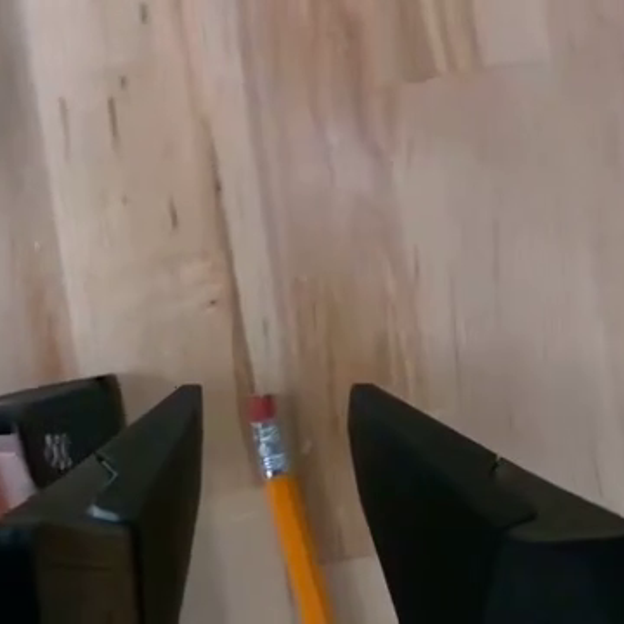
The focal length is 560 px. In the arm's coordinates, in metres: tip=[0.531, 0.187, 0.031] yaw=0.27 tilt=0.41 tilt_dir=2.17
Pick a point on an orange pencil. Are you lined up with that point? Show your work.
Orange pencil: pixel (283, 517)
Spot straight below the gripper: (294, 397)
Gap right in the image ≈ -0.003 m
Gap up in the image ≈ -0.028 m
Image right, in the arm's axes = (cos(yaw), sin(yaw)) = (cos(0.27), sin(0.27)) = (0.964, 0.267)
Image up, in the arm's axes = (-sin(yaw), cos(yaw)) = (-0.267, 0.964)
Move = gap right × image right + gap up × image up = -0.003 × (0.964, 0.267) + (-0.028) × (-0.267, 0.964) = (0.005, -0.028) m
Target = tip + move = (0.531, 0.187) + (0.005, -0.028) = (0.536, 0.159) m
Distance to move = √(0.005² + (-0.028)²) = 0.028 m
Lined up (within 0.02 m)? 0.028 ≥ 0.02, so no
